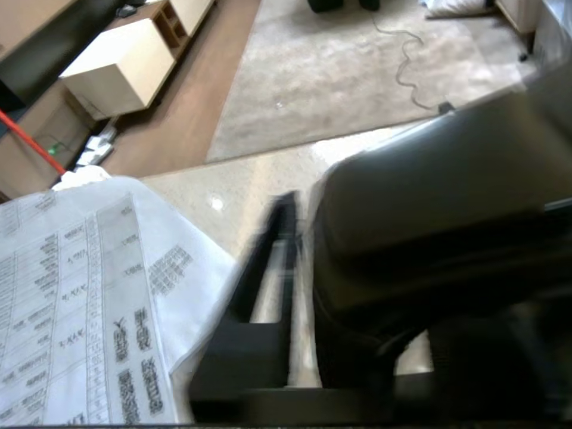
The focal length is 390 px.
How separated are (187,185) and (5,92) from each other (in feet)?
6.89

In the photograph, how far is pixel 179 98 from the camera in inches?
99.72

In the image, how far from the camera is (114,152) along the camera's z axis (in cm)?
231.6

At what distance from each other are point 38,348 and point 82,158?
219.2 centimetres

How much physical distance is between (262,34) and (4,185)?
1.84 meters

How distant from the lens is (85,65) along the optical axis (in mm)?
2220

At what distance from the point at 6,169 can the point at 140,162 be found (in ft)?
1.92

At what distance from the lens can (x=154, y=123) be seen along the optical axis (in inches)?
95.14

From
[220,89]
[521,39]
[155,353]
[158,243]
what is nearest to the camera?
[155,353]

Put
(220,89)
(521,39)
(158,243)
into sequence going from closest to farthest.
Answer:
1. (158,243)
2. (521,39)
3. (220,89)

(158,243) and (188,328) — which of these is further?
(158,243)

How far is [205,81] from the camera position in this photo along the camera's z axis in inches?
101.61

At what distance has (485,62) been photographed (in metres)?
1.62

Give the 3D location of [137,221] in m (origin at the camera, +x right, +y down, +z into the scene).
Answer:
(-0.145, 0.007, 0.391)

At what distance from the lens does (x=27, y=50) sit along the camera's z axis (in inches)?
83.92

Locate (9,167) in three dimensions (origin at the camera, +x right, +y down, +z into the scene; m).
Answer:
(-1.316, -0.226, 1.936)

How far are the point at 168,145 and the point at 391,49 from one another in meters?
1.30

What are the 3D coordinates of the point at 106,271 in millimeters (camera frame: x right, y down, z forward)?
(-161, 51, 359)

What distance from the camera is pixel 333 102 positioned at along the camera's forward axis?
1.86 meters

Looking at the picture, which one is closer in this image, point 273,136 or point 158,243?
point 158,243

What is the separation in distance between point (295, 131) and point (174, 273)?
1.57 metres

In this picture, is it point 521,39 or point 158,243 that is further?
point 521,39

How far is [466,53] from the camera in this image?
1.71 metres
